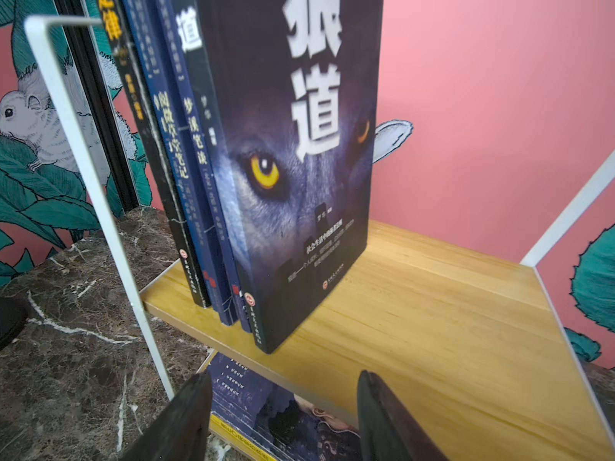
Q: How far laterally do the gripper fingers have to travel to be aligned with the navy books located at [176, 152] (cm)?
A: To be in line with the navy books located at [176, 152], the fingertips should slide 4.9 cm left.
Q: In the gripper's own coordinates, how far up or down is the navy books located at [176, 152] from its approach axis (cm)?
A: The up/down offset of the navy books located at [176, 152] from the tool axis, in the end effector's frame, is 6.6 cm up.
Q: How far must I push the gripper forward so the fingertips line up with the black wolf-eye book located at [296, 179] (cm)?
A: Counting only the direction the gripper points, the black wolf-eye book located at [296, 179] is ahead of the jaw tips by 8.3 cm.
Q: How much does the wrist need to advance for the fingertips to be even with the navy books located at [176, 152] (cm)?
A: Only counting the approach direction, the navy books located at [176, 152] are forward of the fingertip plane by 6.8 cm.
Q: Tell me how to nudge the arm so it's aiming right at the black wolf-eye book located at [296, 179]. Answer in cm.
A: In the plane perpendicular to the gripper's axis, the tool must move to align with the black wolf-eye book located at [296, 179] by 1.0 cm right and 4.9 cm up.
